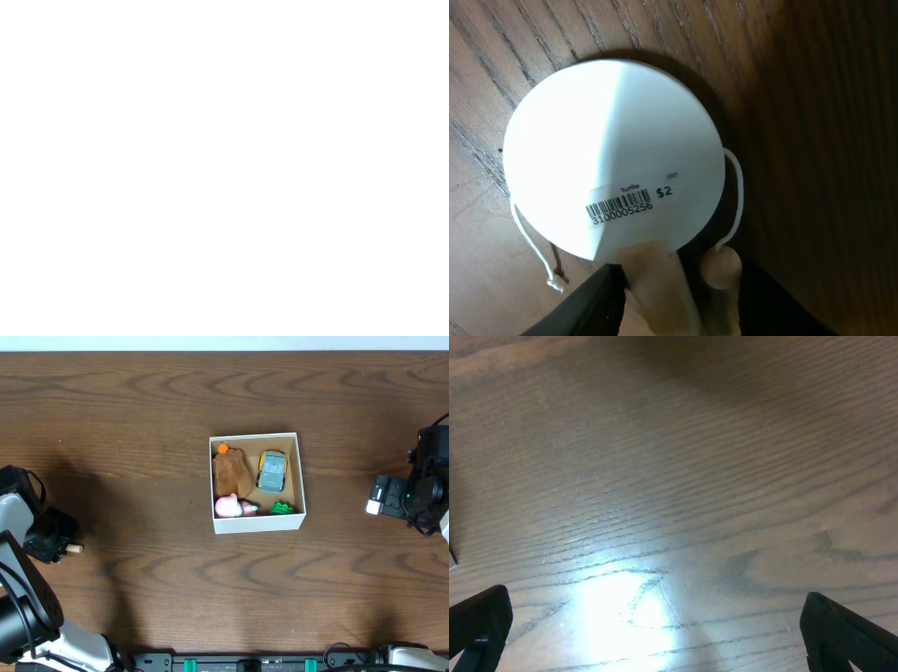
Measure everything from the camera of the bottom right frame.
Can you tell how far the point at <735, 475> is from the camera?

~23.4 cm

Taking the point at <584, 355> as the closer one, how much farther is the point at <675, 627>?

~4.5 cm

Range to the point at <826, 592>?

~25.7 cm

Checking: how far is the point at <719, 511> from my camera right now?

~23.9 cm

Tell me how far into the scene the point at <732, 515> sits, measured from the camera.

~24.0 cm

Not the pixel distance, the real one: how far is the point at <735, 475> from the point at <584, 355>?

~14.1 cm

